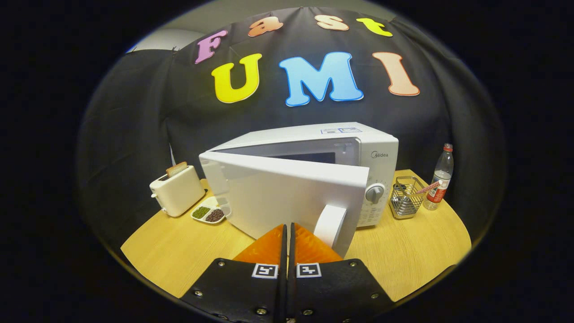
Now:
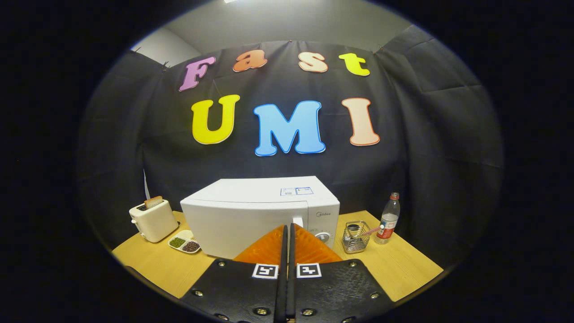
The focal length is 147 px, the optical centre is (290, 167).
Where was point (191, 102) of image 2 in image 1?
[210, 69]
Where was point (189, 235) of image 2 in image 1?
[214, 202]
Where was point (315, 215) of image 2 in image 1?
[369, 155]
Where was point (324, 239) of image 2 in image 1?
[379, 193]
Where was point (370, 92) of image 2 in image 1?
[399, 49]
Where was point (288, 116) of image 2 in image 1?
[317, 66]
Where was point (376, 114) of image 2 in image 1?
[410, 68]
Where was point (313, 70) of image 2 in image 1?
[334, 28]
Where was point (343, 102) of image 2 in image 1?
[374, 54]
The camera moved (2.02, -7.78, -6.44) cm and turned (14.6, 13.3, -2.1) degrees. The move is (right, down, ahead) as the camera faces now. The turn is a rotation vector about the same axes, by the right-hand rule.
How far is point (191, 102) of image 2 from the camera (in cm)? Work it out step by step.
Same point in image 1: (210, 69)
Lens distortion: too large to triangulate
Depth by eye ≈ 67.0 cm
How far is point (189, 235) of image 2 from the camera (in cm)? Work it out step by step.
Same point in image 1: (214, 202)
Lens distortion: too large to triangulate
Depth by eye ≈ 44.4 cm
